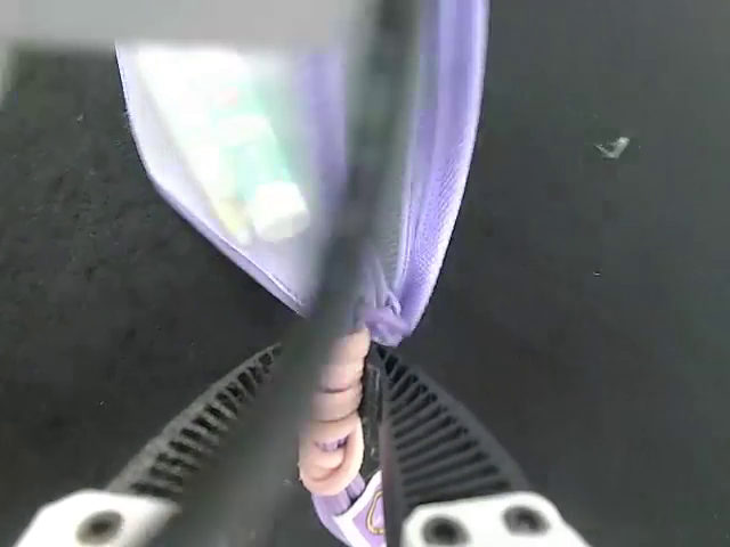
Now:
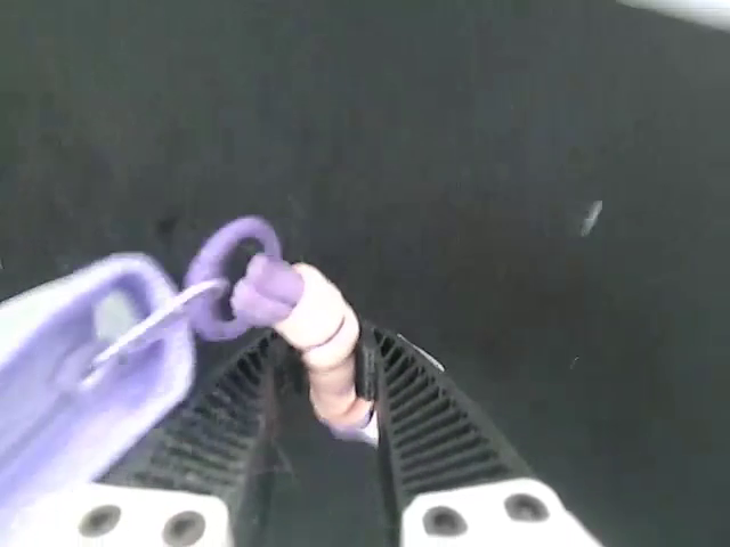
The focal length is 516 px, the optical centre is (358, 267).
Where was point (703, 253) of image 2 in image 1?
[714, 160]
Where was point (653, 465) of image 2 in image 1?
[665, 343]
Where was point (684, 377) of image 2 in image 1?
[695, 268]
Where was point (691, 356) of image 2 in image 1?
[702, 249]
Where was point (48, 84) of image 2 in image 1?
out of view
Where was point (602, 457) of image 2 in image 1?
[619, 331]
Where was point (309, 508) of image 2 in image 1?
hidden
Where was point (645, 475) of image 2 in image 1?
[657, 352]
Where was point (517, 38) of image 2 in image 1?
out of view
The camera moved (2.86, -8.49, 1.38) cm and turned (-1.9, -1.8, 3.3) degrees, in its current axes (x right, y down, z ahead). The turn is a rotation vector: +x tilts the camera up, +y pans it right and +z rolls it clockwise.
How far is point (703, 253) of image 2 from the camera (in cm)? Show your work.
Match in image 1: (714, 160)
Lens distortion: small
Without the rotation = (714, 160) rotated by (1.9, 1.8, -3.3) degrees = (734, 118)
Disparity in y = 118 - 253 = -135 px
Pixels from centre = 118 - 267 = -149 px
Depth = (focal length * move down - pixels from centre * move ahead) / disparity = (516 * (-8.49) - (-149) * 1.38) / (-135) = (-4380.84 - (-205.62)) / (-135) = -4175.22 / (-135) = 30.9 cm
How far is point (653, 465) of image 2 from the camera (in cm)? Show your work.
Match in image 1: (665, 343)
Lens distortion: small
Without the rotation = (665, 343) rotated by (1.9, 1.8, -3.3) degrees = (690, 308)
Disparity in y = 308 - 465 = -157 px
Pixels from centre = 308 - 267 = 41 px
Depth = (focal length * move down - pixels from centre * move ahead) / disparity = (516 * (-8.49) - 41 * 1.38) / (-157) = (-4380.84 - 56.58) / (-157) = -4437.42 / (-157) = 28.3 cm
